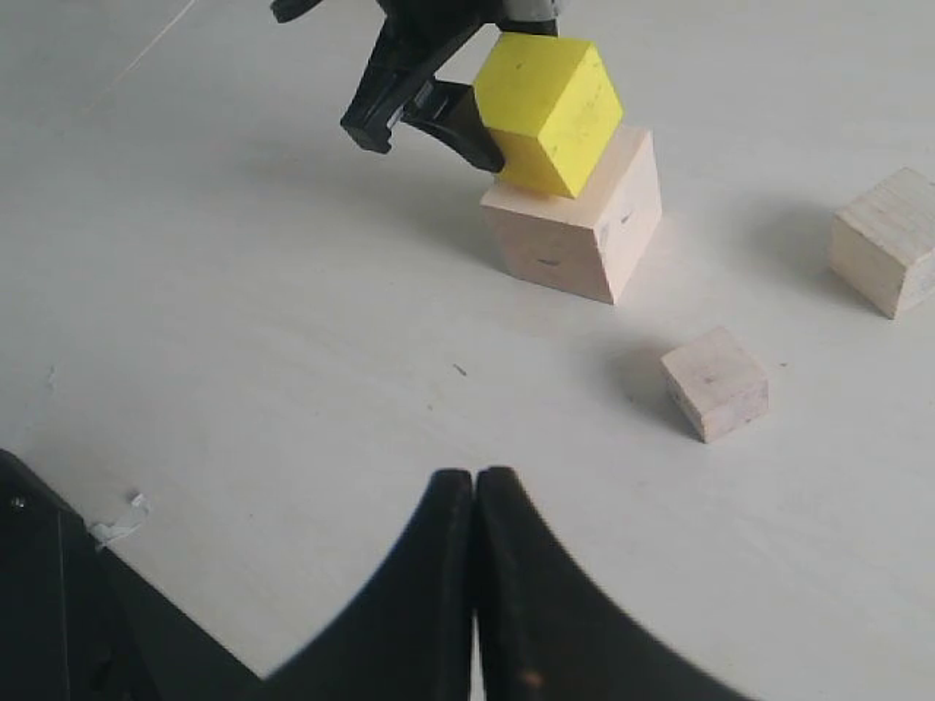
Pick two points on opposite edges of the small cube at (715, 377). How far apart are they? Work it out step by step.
Real size ≈ 5.4 cm
Edges: (695, 339), (741, 427)
Apparent size = sqrt((741 - 695)^2 + (427 - 339)^2) = 99 px
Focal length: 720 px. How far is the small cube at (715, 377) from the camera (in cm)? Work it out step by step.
Depth = focal length * real size / apparent size = 720 * 5.4 / 99 = 39.3 cm
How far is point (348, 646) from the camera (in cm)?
6.9
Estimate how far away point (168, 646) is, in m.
0.450
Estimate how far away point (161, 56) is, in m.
0.877
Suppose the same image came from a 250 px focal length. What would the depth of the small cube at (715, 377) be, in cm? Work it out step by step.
Depth = focal length * real size / apparent size = 250 * 5.4 / 99 = 13.6 cm
